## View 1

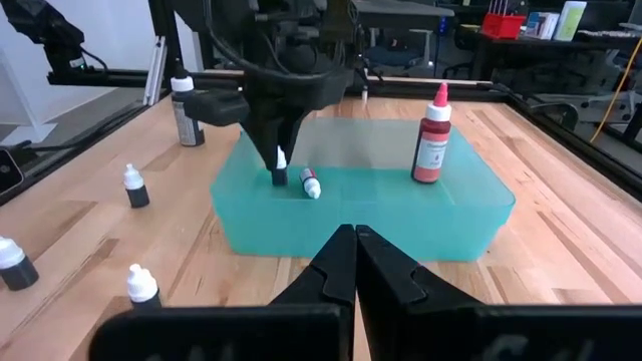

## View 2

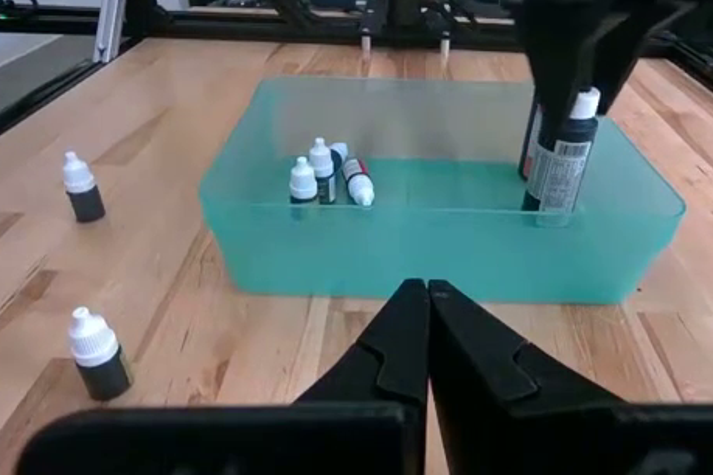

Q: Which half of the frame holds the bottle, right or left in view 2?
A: Left
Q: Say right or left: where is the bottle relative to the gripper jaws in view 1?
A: Right
